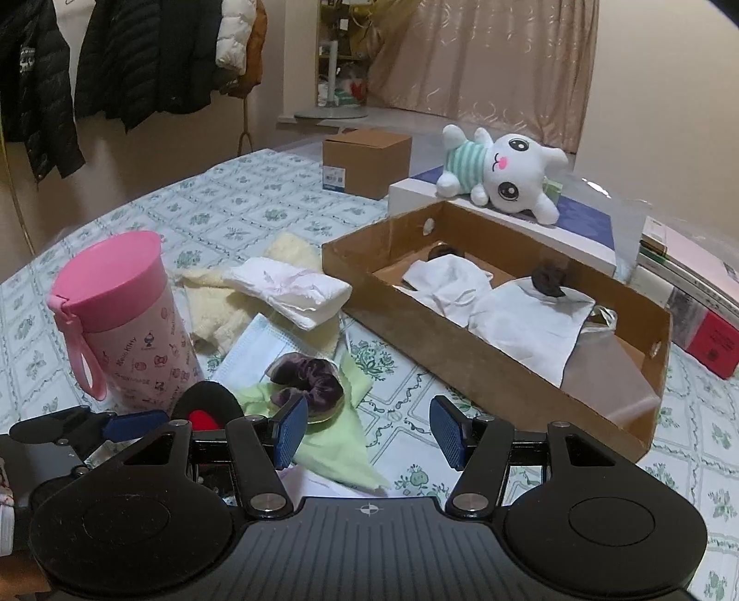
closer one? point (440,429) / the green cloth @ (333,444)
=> point (440,429)
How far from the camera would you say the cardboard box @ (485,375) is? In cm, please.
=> 24.6
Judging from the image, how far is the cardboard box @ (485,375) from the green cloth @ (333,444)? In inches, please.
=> 4.8
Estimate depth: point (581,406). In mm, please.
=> 192
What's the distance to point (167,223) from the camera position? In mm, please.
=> 512
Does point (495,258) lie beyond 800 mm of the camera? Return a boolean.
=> False
